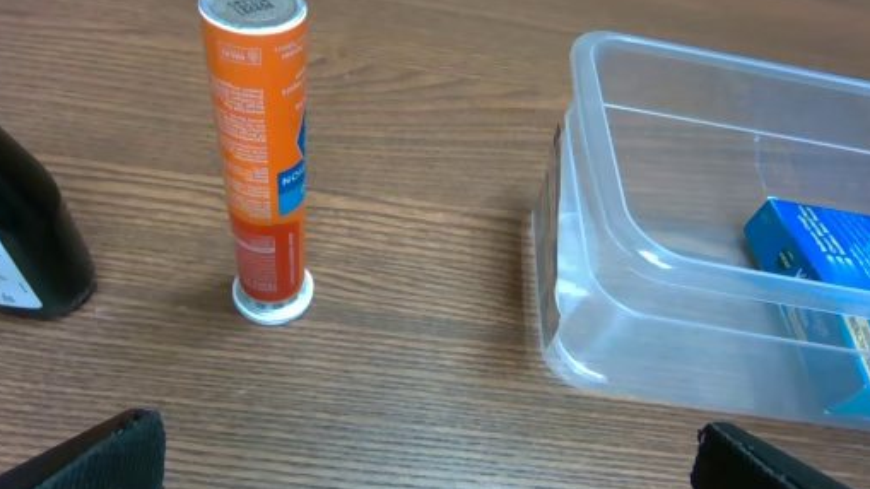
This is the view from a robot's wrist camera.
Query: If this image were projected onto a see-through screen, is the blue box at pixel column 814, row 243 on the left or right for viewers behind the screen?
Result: Left
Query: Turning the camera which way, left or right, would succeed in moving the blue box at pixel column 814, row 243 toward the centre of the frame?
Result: Right
